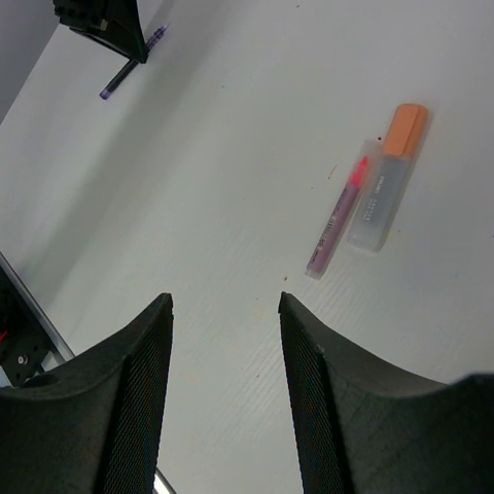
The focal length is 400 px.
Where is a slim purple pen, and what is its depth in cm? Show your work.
Position in the image: (343, 210)
Opposite edges: (311, 277), (368, 157)
Span in the image = √((368 − 311)² + (277 − 157)²) = 133 px
Real span ≈ 10.6 cm
Depth = focal length × real span ÷ span in the image = 400 × 10.6 ÷ 133 = 31.9 cm
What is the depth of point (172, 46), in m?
0.47
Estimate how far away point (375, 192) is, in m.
0.30
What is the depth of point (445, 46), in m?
0.31
